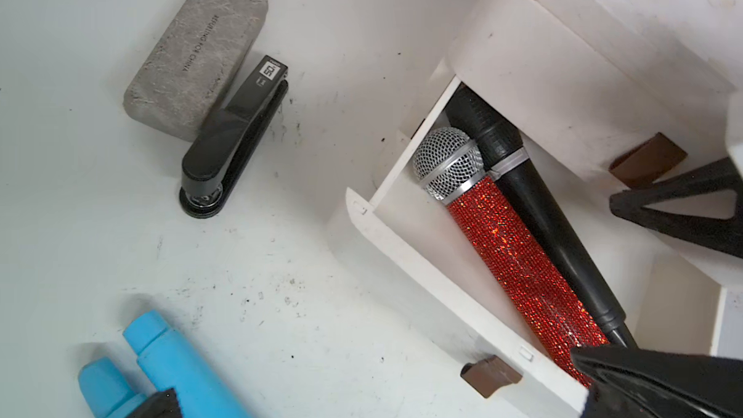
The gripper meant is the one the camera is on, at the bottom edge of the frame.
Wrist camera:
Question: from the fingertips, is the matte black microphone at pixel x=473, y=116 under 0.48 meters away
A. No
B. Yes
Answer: B

